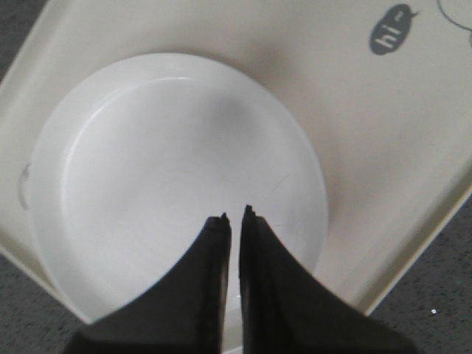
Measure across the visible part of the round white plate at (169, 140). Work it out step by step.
Real span ≈ 18.5 cm
Edge pixels: (31, 167), (326, 225)
Apparent span = √((326 − 31)² + (225 − 167)²) = 301 px
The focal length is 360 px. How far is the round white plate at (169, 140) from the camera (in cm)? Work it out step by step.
Depth = focal length × real span / apparent span = 360 × 18.5 / 301 = 22.1 cm
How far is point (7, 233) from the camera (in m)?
0.247
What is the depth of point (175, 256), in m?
0.233
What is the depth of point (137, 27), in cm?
22.9
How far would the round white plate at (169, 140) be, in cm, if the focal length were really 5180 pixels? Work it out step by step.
Depth = focal length × real span / apparent span = 5180 × 18.5 / 301 = 318.4 cm
